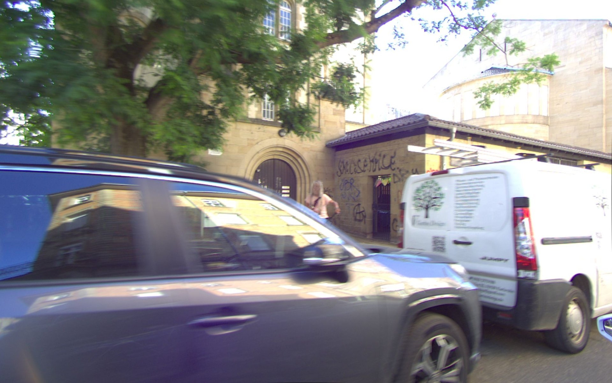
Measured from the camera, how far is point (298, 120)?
6600 mm

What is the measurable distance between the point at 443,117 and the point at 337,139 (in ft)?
14.8

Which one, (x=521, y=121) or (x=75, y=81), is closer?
(x=75, y=81)

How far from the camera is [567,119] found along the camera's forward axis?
74.2ft

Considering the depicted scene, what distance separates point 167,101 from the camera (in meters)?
6.59

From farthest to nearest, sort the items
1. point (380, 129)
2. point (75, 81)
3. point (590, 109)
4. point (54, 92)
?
1. point (590, 109)
2. point (380, 129)
3. point (54, 92)
4. point (75, 81)

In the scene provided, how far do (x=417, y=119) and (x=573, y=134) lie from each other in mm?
21258

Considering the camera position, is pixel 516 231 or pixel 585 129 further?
pixel 585 129

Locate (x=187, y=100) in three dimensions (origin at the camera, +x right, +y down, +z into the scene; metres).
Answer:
(-1.86, -1.38, 4.83)

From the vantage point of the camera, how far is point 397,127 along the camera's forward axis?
9.66m

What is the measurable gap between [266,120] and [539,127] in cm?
2260

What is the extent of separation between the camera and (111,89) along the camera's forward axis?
4524 mm

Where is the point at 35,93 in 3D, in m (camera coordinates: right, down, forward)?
(-2.44, -0.87, 2.81)

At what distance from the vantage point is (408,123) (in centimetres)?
909

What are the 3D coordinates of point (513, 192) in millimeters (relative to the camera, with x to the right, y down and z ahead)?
(1974, -9, 3027)

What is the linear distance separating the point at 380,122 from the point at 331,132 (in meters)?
2.30

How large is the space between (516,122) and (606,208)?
2334cm

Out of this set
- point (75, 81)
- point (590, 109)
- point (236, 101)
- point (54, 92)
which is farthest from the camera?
point (590, 109)

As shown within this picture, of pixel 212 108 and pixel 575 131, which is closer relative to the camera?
pixel 212 108

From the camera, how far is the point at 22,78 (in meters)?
3.01

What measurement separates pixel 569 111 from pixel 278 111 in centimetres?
2545

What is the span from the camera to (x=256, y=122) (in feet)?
35.8

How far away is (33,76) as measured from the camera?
10.1 ft
